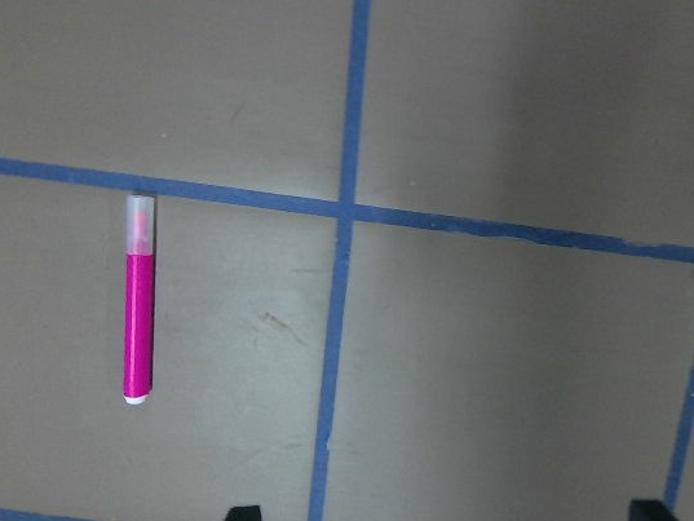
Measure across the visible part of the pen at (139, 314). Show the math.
Real size ≈ 13.6 cm
Edge pixels: (137, 404), (142, 196)
Size in pixels = √((142 - 137)² + (404 - 196)²) = 208 px
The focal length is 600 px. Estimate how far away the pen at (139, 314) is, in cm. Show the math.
Distance from the camera = focal length · real size / size in pixels = 600 · 13.6 / 208 = 39.2 cm
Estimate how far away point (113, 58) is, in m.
0.358
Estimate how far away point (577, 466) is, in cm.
41.4
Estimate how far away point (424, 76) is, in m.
0.361
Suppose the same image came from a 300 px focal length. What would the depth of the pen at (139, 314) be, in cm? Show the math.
Distance from the camera = focal length · real size / size in pixels = 300 · 13.6 / 208 = 19.6 cm
